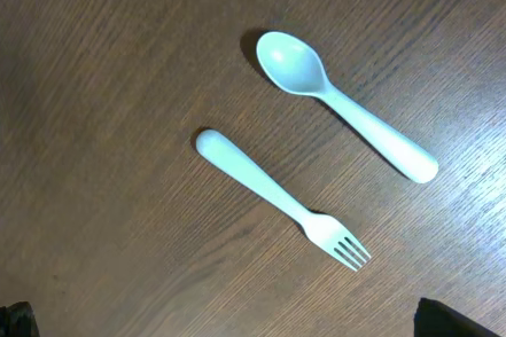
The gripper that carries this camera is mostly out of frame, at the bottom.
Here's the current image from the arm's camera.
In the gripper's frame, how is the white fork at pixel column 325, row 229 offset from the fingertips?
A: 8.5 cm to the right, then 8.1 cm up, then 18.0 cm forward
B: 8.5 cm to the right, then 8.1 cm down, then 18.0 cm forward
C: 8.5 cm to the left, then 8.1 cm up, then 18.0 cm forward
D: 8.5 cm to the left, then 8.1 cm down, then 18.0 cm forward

B

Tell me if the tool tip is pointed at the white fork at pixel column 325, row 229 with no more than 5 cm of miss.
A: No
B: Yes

A

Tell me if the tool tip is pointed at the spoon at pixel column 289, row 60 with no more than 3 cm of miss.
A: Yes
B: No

B

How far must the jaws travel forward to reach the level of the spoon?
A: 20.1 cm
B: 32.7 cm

A

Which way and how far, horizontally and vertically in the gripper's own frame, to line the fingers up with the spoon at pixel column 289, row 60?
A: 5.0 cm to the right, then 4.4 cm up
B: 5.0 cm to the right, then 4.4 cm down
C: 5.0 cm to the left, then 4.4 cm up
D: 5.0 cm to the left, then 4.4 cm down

A

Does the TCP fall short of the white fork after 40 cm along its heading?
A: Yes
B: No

B

